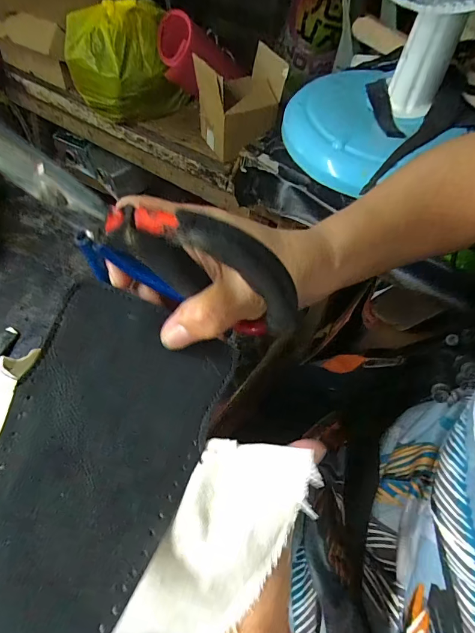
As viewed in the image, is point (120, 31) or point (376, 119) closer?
point (376, 119)

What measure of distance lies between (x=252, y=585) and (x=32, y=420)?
120mm

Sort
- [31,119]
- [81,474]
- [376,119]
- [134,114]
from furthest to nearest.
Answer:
[31,119], [134,114], [376,119], [81,474]

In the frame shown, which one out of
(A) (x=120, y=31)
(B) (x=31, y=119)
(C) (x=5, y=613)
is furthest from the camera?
(B) (x=31, y=119)

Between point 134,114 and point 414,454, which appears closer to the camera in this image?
point 414,454

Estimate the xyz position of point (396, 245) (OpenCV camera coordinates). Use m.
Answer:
(0.105, -0.045, 0.257)

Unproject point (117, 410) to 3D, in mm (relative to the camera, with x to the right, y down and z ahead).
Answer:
(-57, 45, 168)

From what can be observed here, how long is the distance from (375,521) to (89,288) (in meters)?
0.244

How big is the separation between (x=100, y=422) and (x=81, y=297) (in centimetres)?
6.3

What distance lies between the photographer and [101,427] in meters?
0.161

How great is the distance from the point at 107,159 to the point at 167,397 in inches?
44.41

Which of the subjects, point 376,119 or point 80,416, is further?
point 376,119

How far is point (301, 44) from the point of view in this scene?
64.56 inches

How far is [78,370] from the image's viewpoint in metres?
0.168

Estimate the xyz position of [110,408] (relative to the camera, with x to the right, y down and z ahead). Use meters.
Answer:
(-0.060, 0.044, 0.167)

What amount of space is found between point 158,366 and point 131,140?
986mm

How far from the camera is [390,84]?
0.594 meters

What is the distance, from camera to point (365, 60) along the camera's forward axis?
71.0 centimetres

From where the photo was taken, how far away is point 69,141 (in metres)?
1.210

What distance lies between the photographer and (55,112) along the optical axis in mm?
1130

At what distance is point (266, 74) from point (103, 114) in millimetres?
429

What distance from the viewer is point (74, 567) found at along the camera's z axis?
0.413 feet

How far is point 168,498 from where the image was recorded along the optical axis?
15.5 centimetres
